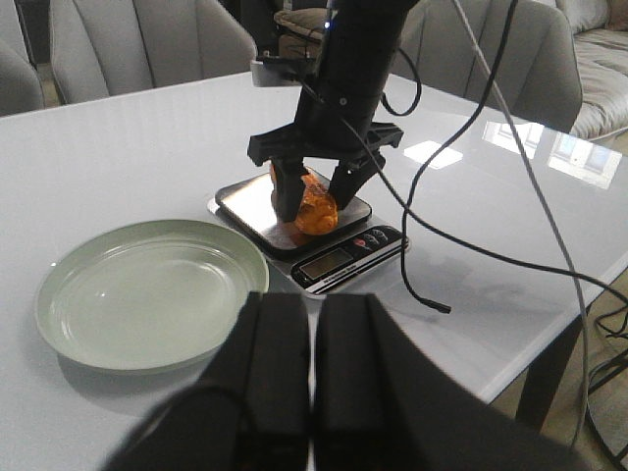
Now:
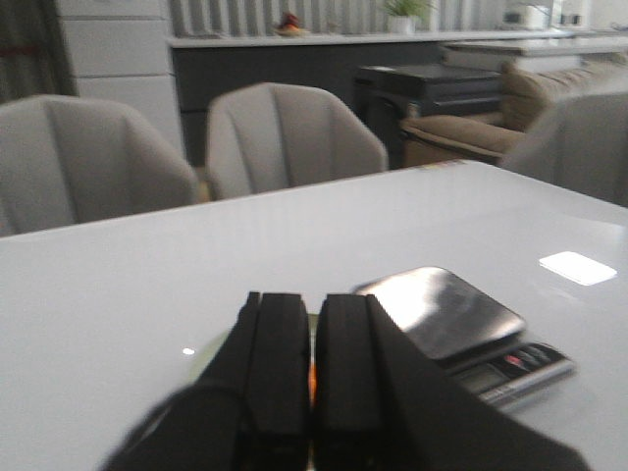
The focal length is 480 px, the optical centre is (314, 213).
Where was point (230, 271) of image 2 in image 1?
[87, 181]
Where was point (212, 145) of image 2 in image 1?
[55, 40]
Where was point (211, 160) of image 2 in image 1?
[57, 58]
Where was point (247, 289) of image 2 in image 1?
[108, 199]
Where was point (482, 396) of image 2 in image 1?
[331, 275]
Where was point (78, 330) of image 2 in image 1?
out of view
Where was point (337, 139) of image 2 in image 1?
[201, 33]
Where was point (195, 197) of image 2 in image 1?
[42, 101]
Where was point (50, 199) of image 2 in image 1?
out of view
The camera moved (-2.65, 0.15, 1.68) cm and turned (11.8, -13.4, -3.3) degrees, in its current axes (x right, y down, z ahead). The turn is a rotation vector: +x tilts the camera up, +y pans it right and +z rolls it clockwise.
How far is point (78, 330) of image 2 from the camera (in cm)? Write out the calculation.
Same point in image 1: out of view, so can't triangulate
Estimated depth ≈ 54.8 cm
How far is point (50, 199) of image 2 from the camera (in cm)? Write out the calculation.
Same point in image 1: out of view, so can't triangulate
Estimated depth ≈ 105.4 cm
